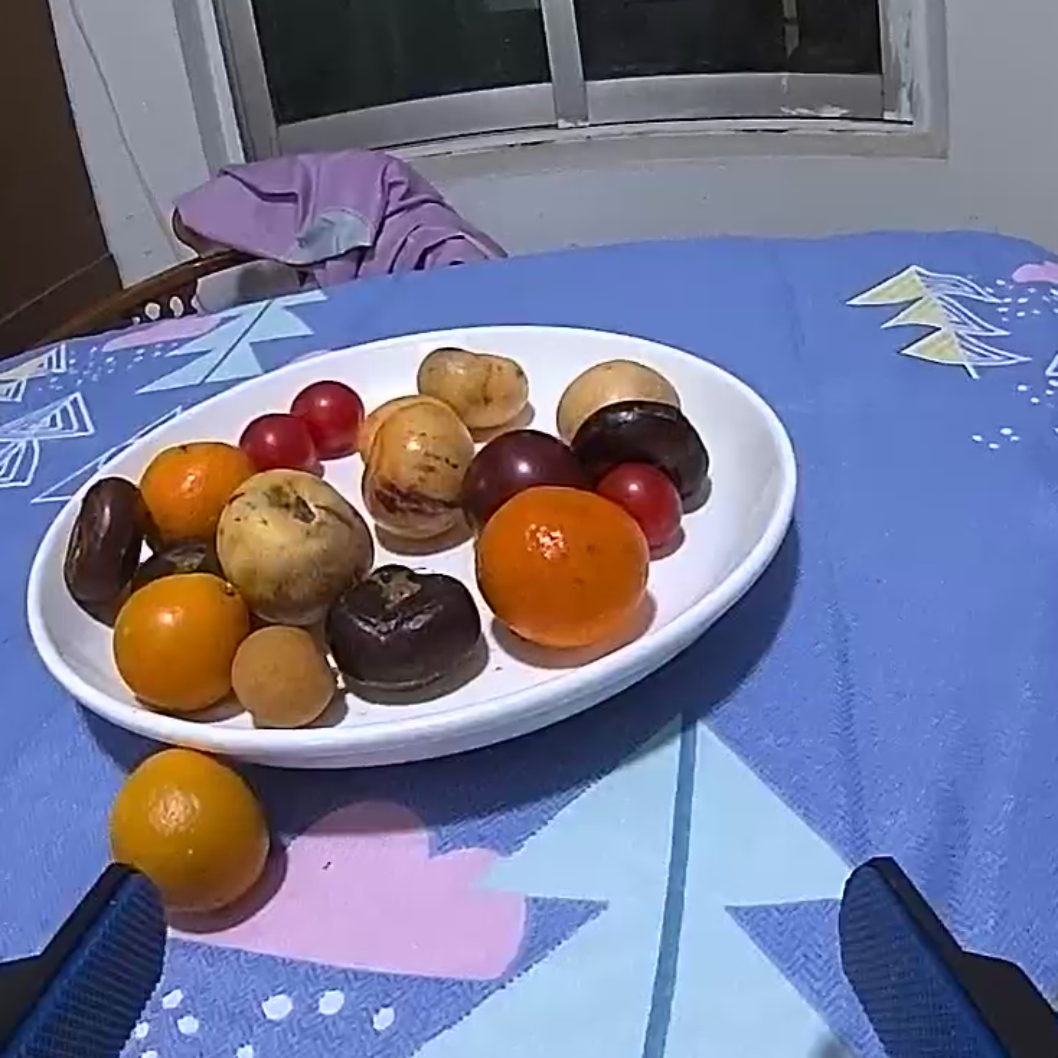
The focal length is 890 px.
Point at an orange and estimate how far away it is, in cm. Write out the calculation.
Pixel: (559, 557)
Edge pixels: (476, 567), (647, 567)
Apparent span = 647 - 476 = 171 px
Real span ≈ 4.5 cm
Distance = focal length × real span / apparent span = 890 × 4.5 / 171 = 23.4 cm
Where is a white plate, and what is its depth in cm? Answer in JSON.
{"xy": [327, 745], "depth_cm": 18.8}
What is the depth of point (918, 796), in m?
0.196
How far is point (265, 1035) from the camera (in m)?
0.172
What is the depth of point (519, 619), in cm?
23.1
